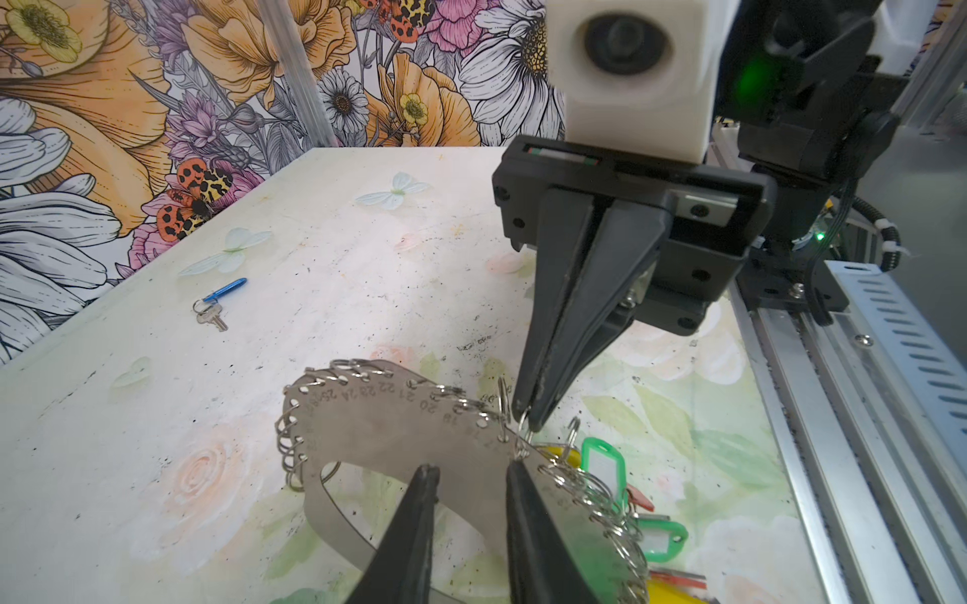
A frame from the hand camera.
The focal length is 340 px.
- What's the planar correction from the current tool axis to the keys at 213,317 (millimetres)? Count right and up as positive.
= -281, -106
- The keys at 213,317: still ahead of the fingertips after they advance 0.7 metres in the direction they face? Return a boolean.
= false
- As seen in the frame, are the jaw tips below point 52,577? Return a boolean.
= false
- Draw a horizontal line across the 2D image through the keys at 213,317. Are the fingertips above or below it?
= below
